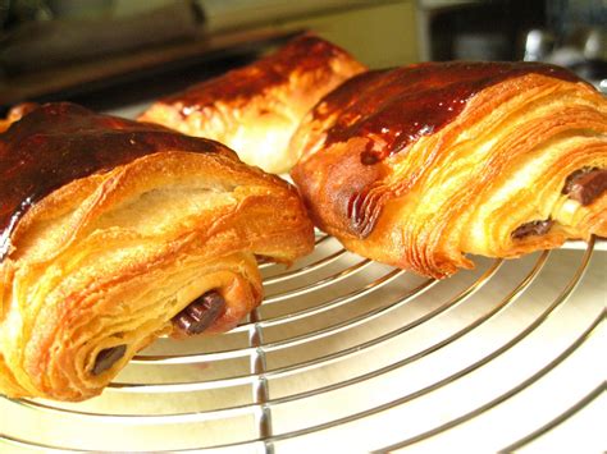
Depth estimate for the chocolate filling @ x=200, y=313, please. -> 0.278 metres
How much distance separates the camera from the baked croissant dough @ x=260, y=101? -> 0.393 metres
